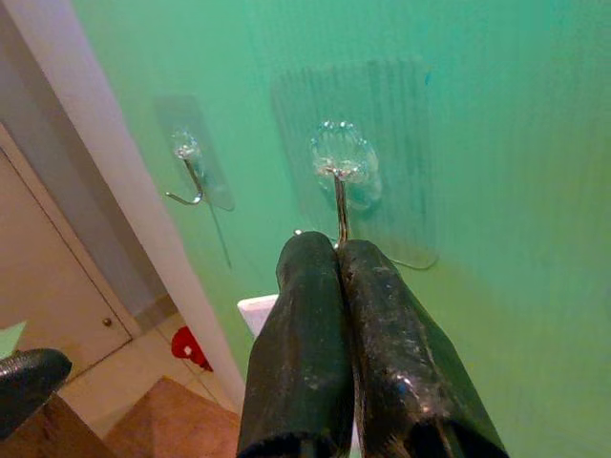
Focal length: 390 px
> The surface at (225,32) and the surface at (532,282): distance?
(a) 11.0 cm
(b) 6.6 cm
a
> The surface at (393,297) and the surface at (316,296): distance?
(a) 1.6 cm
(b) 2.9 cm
a
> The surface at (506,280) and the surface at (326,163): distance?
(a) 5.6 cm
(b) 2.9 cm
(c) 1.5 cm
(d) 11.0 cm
a
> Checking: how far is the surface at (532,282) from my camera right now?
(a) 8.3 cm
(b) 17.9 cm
a
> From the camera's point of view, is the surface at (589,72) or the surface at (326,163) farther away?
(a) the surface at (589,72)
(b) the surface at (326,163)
b
